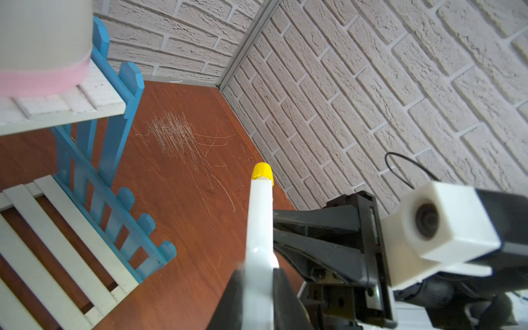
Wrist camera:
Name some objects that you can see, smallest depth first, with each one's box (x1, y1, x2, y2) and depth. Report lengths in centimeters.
- blue and white wooden shelf: [0, 18, 176, 330]; 22.0 cm
- pile of thin bristles: [147, 112, 235, 211]; 51.1 cm

